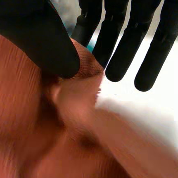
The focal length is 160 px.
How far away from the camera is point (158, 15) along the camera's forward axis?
1.932 feet

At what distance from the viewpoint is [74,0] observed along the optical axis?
781mm

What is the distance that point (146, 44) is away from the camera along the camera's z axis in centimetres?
49.8

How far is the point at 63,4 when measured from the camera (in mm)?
827
